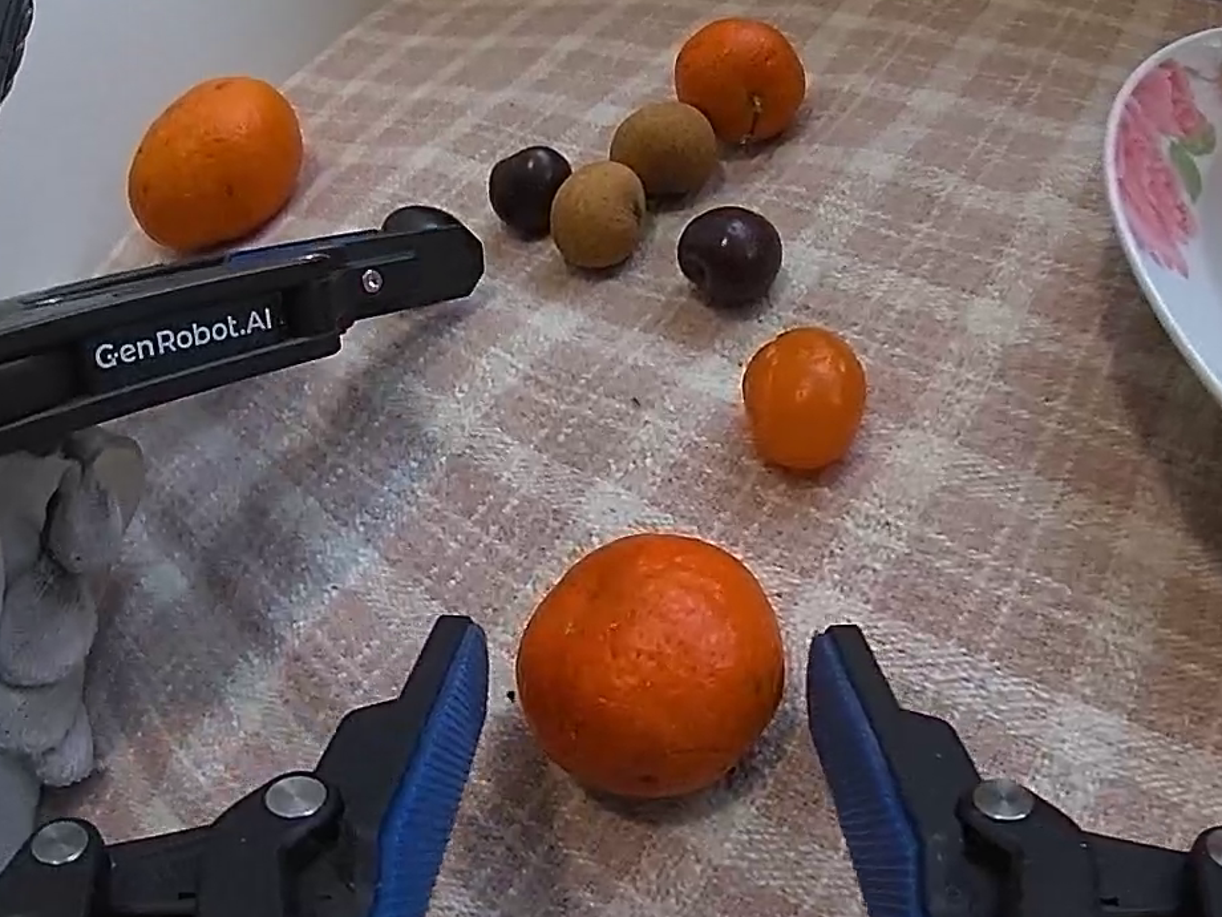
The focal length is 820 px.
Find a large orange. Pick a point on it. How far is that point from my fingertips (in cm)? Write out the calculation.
Where the fingertips would meet: at (645, 660), depth ≈ 12.9 cm
Large orange: at (651, 653), depth ≈ 10.6 cm
Forward = object depth - fingertip depth = 10.6 - 12.9 = -2.3 cm
Right of the fingertips ≈ 0.1 cm
Down from the fingertips ≈ -0.8 cm
Total distance = √(forward² + right² + down²) = √((-2.3)² + 0.1² + (-0.8)²) = 2.4 cm
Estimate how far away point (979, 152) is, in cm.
19.6
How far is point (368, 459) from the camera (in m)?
0.188
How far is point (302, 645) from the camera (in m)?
0.161
